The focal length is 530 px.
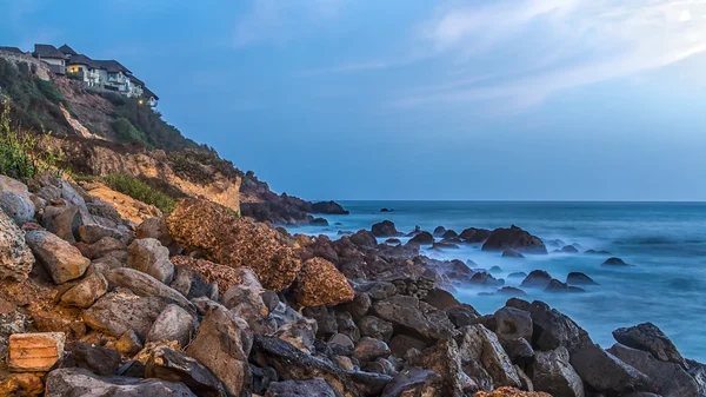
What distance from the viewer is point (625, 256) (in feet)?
108

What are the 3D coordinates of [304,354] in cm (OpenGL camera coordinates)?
(-43, -137, -469)

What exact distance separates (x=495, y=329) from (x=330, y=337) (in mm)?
3219

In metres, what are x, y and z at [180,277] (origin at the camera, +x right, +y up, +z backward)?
(-1.84, -0.84, -5.67)

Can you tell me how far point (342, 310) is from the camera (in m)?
8.44

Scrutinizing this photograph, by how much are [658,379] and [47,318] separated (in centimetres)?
861

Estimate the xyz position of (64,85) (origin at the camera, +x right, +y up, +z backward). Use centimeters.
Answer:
(-2696, 1054, -4947)

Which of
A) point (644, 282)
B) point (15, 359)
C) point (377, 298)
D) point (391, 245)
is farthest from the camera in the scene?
point (391, 245)

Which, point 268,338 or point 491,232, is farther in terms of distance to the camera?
point 491,232

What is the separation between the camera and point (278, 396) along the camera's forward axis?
156 inches

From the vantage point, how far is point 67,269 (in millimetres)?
4789

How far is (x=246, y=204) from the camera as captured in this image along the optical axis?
44.7 metres

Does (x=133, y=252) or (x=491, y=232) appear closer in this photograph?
(x=133, y=252)

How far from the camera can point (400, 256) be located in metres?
26.4

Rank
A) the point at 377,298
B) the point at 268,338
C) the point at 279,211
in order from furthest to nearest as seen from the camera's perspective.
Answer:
the point at 279,211, the point at 377,298, the point at 268,338

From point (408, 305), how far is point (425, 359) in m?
2.60

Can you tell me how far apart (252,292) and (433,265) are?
61.4ft

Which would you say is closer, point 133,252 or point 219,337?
point 219,337

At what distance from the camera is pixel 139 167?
21969 mm

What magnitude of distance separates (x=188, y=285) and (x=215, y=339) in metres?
1.84

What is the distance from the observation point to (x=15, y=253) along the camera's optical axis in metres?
4.39

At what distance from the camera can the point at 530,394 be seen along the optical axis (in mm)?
4168

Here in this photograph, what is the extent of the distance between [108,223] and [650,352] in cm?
902
